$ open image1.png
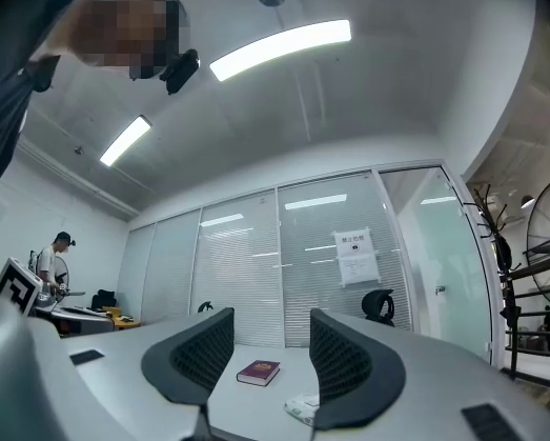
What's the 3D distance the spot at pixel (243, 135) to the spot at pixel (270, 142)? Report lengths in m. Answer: 0.62 metres.
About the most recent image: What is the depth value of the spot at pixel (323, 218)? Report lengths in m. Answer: 1.50 metres.
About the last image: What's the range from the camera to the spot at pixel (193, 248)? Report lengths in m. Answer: 1.85 metres.
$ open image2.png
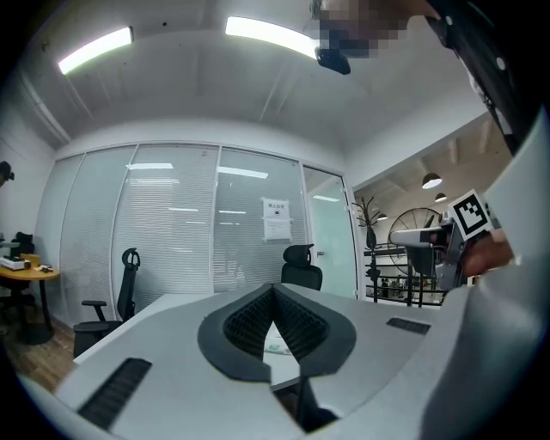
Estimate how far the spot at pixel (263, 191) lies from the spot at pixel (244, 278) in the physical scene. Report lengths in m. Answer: 0.94 metres.
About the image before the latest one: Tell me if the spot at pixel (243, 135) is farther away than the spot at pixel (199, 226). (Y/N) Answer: Y.
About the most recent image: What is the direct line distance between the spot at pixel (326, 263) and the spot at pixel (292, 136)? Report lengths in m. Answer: 1.96 metres.
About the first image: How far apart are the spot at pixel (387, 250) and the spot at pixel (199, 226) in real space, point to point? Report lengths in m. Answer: 2.11 metres.
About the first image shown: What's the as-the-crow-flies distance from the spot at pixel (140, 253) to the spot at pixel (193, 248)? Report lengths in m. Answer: 1.37 metres.
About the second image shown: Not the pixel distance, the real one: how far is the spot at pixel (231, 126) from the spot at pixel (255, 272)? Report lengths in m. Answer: 1.86 metres.
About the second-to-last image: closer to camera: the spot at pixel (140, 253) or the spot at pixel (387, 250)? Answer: The spot at pixel (387, 250).
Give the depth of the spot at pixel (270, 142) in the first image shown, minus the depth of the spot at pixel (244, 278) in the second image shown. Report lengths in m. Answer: 1.07 metres.
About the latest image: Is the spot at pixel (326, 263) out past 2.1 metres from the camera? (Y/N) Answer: N.
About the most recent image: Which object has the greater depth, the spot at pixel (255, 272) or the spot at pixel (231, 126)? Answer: The spot at pixel (231, 126).
